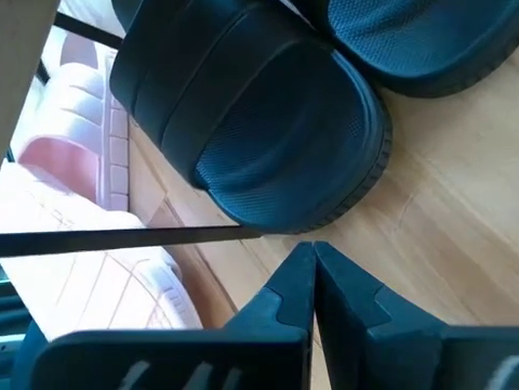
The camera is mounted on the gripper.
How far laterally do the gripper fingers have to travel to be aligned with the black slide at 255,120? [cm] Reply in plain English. The side offset from the fingertips to the black slide at 255,120 works out to 2.3 cm to the left.
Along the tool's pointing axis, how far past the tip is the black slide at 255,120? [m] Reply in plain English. The forward distance from the fingertips along the gripper's pointing direction to the black slide at 255,120 is 0.066 m.
